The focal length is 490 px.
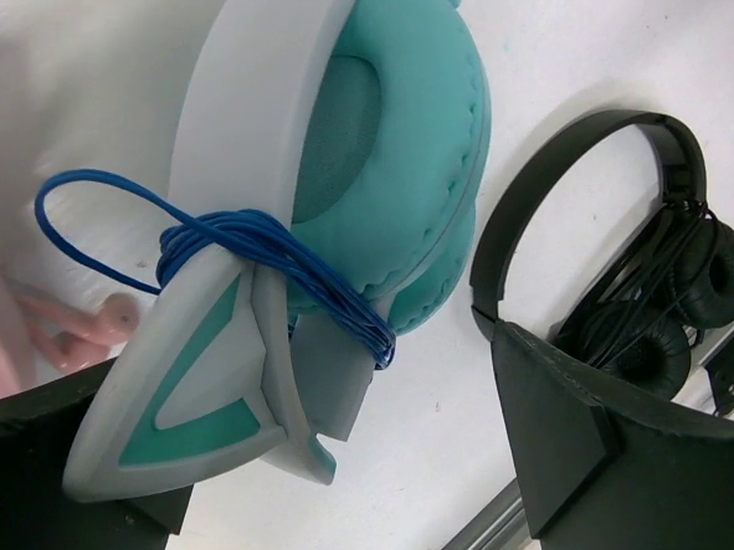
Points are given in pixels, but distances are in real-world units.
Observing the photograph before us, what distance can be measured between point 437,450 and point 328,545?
8.5 centimetres

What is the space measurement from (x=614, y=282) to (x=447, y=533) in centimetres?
20.3

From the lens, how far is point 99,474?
73 millimetres

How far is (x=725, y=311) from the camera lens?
0.289m

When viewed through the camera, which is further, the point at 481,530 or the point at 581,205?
the point at 481,530

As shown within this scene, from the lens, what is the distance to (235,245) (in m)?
0.086

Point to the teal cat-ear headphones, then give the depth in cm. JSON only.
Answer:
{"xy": [403, 158], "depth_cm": 11.0}

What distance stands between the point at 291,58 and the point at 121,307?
13.6 centimetres

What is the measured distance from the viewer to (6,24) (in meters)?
0.148

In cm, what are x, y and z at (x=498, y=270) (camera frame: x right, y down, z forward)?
(6.6, -0.2, 24.2)

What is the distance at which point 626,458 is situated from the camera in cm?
7.1

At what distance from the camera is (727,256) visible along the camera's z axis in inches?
11.48

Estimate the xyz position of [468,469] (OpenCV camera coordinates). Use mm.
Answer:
(67, 128, 319)

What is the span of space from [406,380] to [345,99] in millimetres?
184

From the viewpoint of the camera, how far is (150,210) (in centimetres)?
18.3

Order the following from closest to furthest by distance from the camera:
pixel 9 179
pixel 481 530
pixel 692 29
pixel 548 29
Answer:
pixel 9 179 < pixel 548 29 < pixel 692 29 < pixel 481 530

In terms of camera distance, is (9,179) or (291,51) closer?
(291,51)

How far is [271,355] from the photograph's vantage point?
0.327 ft
